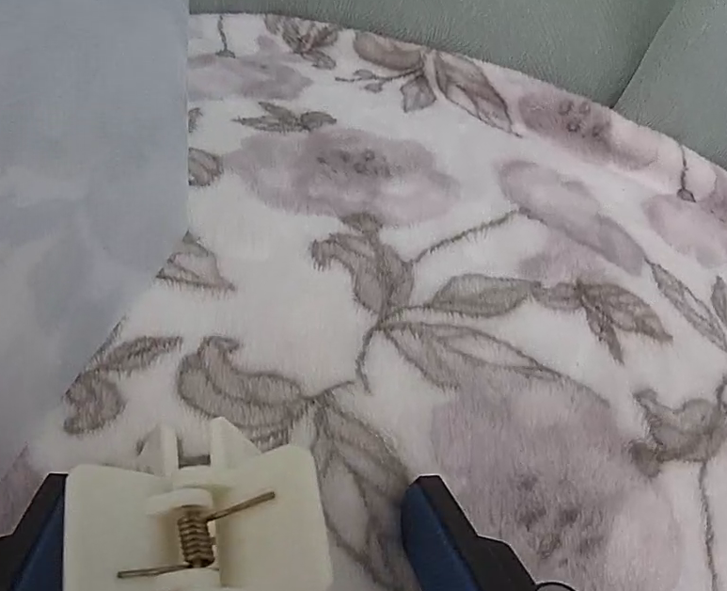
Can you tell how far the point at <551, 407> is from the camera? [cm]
The point at <551, 407> sits about 14.4 centimetres away.
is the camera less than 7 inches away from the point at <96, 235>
Yes.
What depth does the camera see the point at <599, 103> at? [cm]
Its depth is about 23.8 centimetres.
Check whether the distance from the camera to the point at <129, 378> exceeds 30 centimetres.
No.
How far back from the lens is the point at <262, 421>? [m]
Roughly 0.128 metres.
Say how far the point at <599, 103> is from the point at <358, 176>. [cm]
My estimate is 12.8 centimetres.
